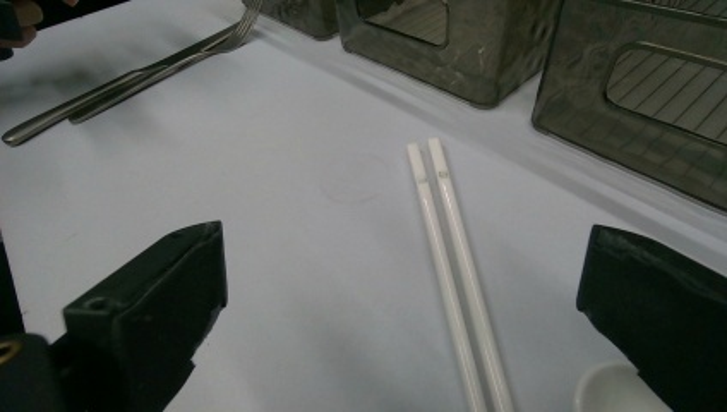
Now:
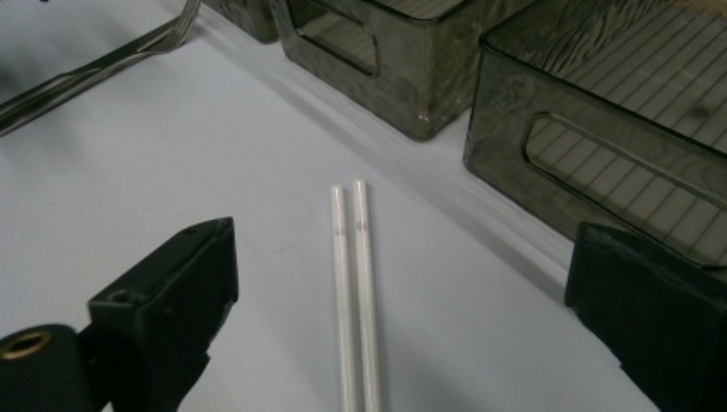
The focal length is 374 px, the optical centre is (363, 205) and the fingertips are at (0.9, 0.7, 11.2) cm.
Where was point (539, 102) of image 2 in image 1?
[626, 33]
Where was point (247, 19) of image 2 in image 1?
[306, 19]
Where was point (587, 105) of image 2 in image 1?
[684, 25]
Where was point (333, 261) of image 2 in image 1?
[419, 206]
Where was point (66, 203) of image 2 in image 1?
[147, 171]
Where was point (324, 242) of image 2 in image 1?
[406, 191]
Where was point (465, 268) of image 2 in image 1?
[553, 209]
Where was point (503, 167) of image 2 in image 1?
[575, 121]
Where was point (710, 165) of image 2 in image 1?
out of view
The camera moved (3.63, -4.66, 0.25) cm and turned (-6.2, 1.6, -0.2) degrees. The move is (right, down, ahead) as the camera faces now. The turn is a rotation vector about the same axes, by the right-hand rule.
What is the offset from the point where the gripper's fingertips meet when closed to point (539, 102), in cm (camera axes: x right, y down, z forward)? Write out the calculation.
Match in image 1: (626, 33)
Lens distortion: small
With the camera's turn undone = (626, 33) rotated by (6.2, -1.6, 0.2) degrees = (626, -14)
Parallax in y = -14 - 102 = -116 px
Pixels from centre = -14 - 205 = -219 px
Depth = (focal length * move down - pixels from centre * move ahead) / parallax = (374 * (-4.66) - (-219) * 0.25) / (-116) = (-1742.84 - (-54.75)) / (-116) = -1688.09 / (-116) = 14.6 cm
Right of the camera = (x - centre x) * depth / focal length = (539 - 363) * 14.6 / 374 = 6.9 cm
Down from the camera = (y - centre y) * depth / focal length = (102 - 205) * 14.6 / 374 = -4.0 cm
Offset = (right, down, depth) - fingertips = (6.9, -4.0, 14.6) - (0.9, 0.7, 11.2) = (6.0, -4.7, 3.4) cm
If I closed now, would that point be between the fingertips? no
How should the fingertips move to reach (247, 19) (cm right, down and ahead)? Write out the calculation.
Match in image 1: (306, 19)
Lens distortion: small
With the camera's turn undone = (306, 19) rotated by (6.2, -1.6, 0.2) degrees = (292, -36)
Parallax in y = -36 - 19 = -55 px
Pixels from centre = -36 - 205 = -241 px
Depth = (focal length * move down - pixels from centre * move ahead) / parallax = (374 * (-4.66) - (-241) * 0.25) / (-55) = (-1742.84 - (-60.25)) / (-55) = -1682.59 / (-55) = 30.6 cm
Right of the camera = (x - centre x) * depth / focal length = (247 - 363) * 30.6 / 374 = -9.5 cm
Down from the camera = (y - centre y) * depth / focal length = (19 - 205) * 30.6 / 374 = -15.2 cm
Offset = (right, down, depth) - fingertips = (-9.5, -15.2, 30.6) - (0.9, 0.7, 11.2) = (-10.4, -15.9, 19.4) cm
If I closed now, would that point be between the fingertips? no
